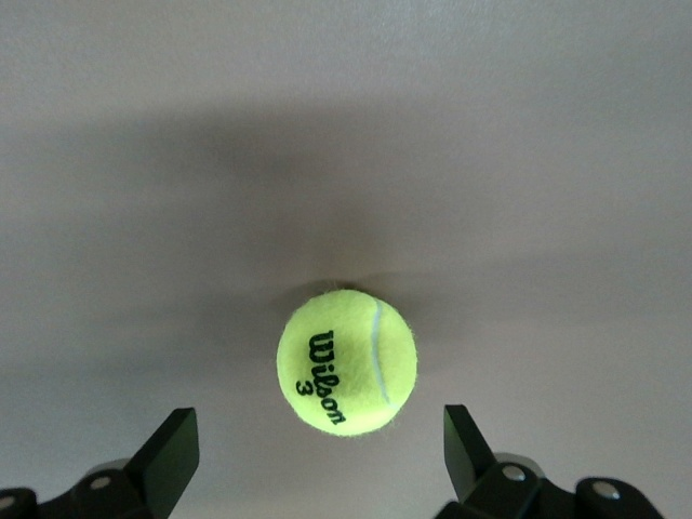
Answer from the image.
(1) how far away is the tennis ball from the camera in this shot
[inches] No need to be exact.
Solution: approx. 7 in
